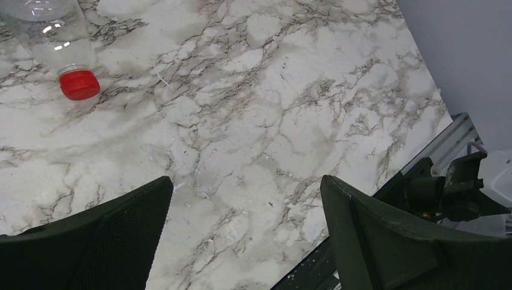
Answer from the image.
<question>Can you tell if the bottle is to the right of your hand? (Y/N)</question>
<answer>N</answer>
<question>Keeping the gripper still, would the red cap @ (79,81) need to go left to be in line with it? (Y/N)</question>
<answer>N</answer>
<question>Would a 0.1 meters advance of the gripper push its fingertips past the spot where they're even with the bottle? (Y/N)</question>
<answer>N</answer>
